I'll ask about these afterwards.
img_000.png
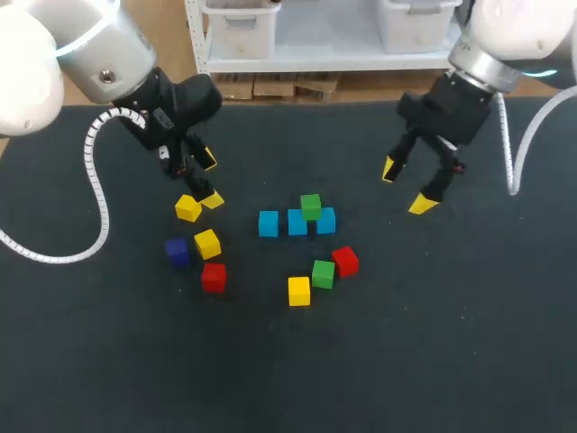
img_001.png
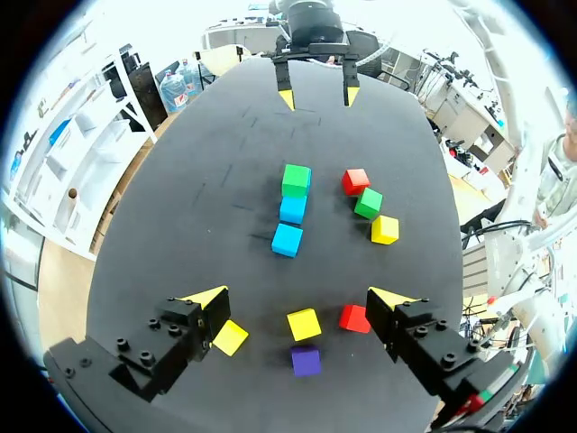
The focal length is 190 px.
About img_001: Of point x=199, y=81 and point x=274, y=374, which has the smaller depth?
Point x=274, y=374 is closer to the camera.
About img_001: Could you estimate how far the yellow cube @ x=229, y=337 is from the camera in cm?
Somewhere near 17.1 centimeters.
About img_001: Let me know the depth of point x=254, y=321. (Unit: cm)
I'd say 20.7 centimeters.
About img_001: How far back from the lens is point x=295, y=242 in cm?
Close to 22.3 centimeters.
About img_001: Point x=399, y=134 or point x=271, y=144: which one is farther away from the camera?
I think point x=399, y=134.
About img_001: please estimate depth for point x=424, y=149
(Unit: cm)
Close to 37.3 centimeters.
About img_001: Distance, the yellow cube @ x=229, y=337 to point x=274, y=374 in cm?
Around 7.9 centimeters.
